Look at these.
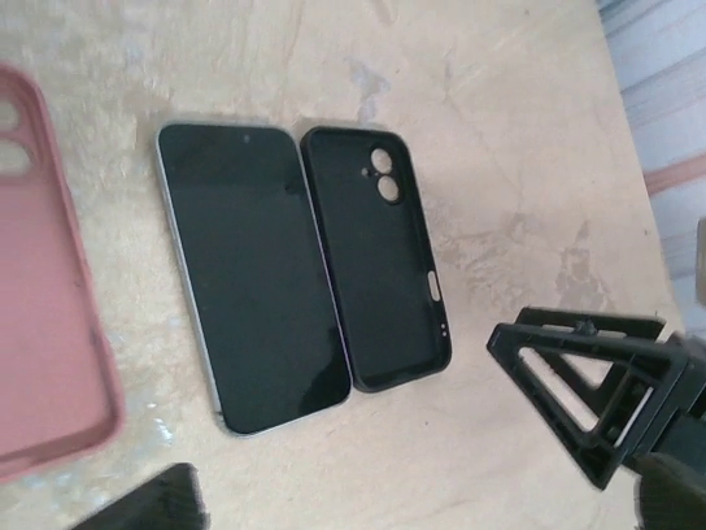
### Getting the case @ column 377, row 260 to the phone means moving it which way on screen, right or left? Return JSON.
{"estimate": "left"}

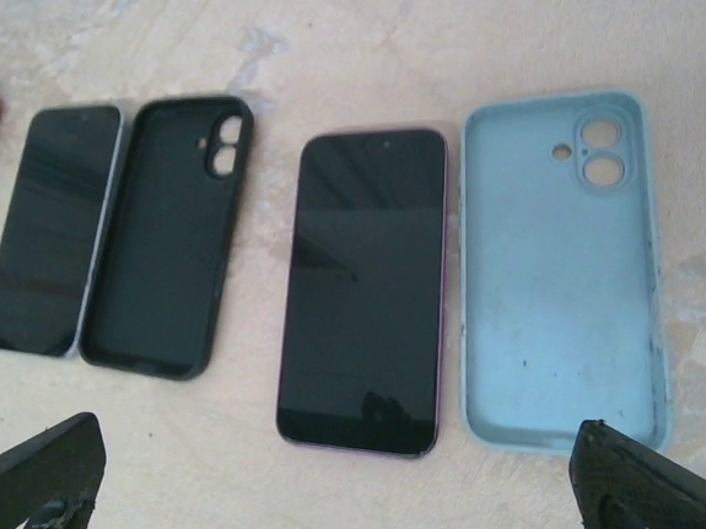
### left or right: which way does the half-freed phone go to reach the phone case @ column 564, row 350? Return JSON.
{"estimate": "right"}

